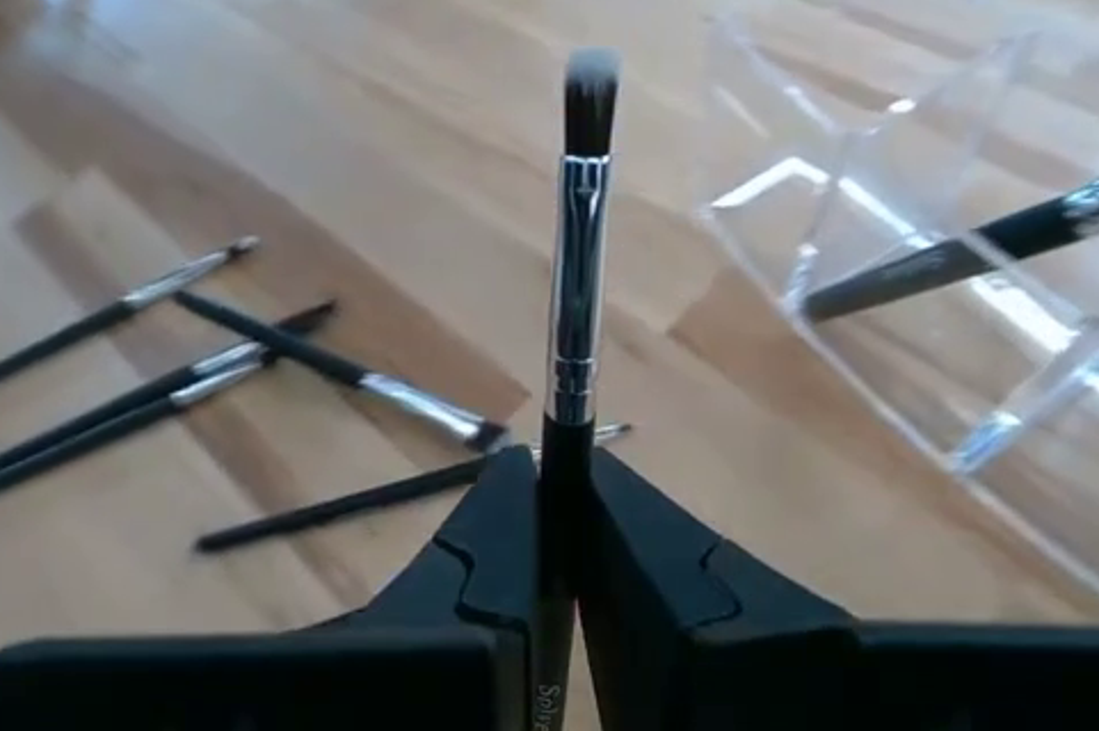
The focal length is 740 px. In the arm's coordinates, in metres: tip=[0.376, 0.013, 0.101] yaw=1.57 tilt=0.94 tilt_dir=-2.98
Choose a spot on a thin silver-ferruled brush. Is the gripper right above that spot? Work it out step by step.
Thin silver-ferruled brush: at (574, 256)
Going straight down, the gripper lands at: (564, 474)
Gap right in the image ≈ 0.006 m
Gap up in the image ≈ 0.011 m
Image right, in the arm's axes = (cos(yaw), sin(yaw)) = (cos(1.57), sin(1.57)) = (0.001, 1.000)
Image up, in the arm's axes = (-sin(yaw), cos(yaw)) = (-1.000, 0.001)
Move = gap right * image right + gap up * image up = 0.006 * (0.001, 1.000) + 0.011 * (-1.000, 0.001) = (-0.011, 0.006) m
Goal = tip + move = (0.376, 0.013) + (-0.011, 0.006) = (0.365, 0.019) m
Distance to move = sqrt((-0.011)^2 + 0.006^2) = 0.013 m
Lined up (within 0.02 m)? 0.013 < 0.02, so yes
